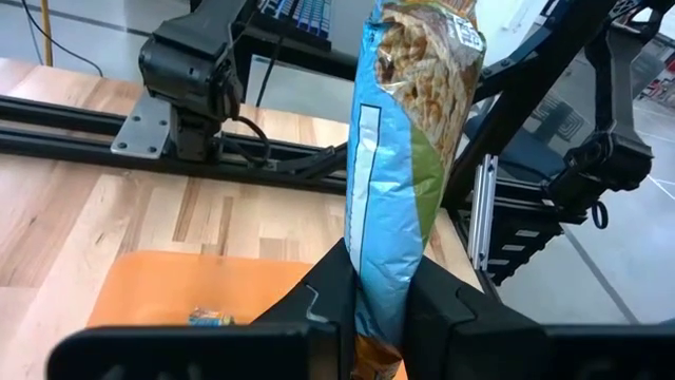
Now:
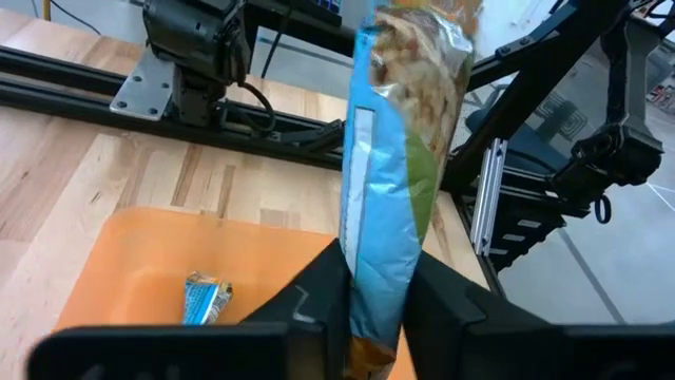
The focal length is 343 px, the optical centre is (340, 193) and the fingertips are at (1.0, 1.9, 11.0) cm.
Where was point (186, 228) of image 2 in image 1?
[187, 266]
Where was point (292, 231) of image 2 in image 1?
[290, 262]
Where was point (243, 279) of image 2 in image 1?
[244, 311]
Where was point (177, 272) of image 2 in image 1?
[181, 309]
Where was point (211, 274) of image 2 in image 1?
[213, 309]
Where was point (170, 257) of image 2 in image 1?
[173, 293]
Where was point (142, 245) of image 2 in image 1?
[147, 284]
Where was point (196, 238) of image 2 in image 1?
[198, 274]
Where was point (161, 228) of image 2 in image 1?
[164, 267]
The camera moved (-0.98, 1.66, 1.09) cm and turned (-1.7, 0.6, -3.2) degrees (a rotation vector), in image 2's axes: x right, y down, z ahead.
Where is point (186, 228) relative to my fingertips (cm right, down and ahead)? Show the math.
Match in image 1: (187, 266)
Lens distortion: small
With the camera's turn undone = (187, 266) rotated by (1.7, -0.6, 3.2) degrees = (180, 247)
Disparity in y = 247 - 228 = 19 px
Pixels from centre = 247 - 193 = 54 px
Depth = (focal length × move down - pixels from centre × move ahead) / disparity = (343 × 1.66 - 54 × 1.09) / 19 = (569.38 - 58.86) / 19 = 510.52 / 19 = 26.9 cm
Right of the camera ≈ -12.2 cm
Down from the camera ≈ 2.8 cm
Offset = (right, down, depth) - fingertips = (-12.2, 2.8, 26.9) - (1.0, 1.9, 11.0) = (-13.2, 0.9, 15.9) cm
Would closing now pinch that exact spot? no
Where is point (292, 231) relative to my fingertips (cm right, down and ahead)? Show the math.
Match in image 1: (290, 262)
Lens distortion: small
With the camera's turn undone = (290, 262) rotated by (1.7, -0.6, 3.2) degrees = (283, 249)
Disparity in y = 249 - 231 = 18 px
Pixels from centre = 249 - 193 = 56 px
Depth = (focal length × move down - pixels from centre × move ahead) / disparity = (343 × 1.66 - 56 × 1.09) / 18 = (569.38 - 61.04) / 18 = 508.34 / 18 = 28.2 cm
Right of the camera = (x - centre x) × depth / focal length = (292 - 340) × 28.2 / 343 = -3.9 cm
Down from the camera = (y - centre y) × depth / focal length = (231 - 193) × 28.2 / 343 = 3.1 cm
Offset = (right, down, depth) - fingertips = (-3.9, 3.1, 28.2) - (1.0, 1.9, 11.0) = (-4.9, 1.2, 17.2) cm
Would closing now pinch that exact spot? no
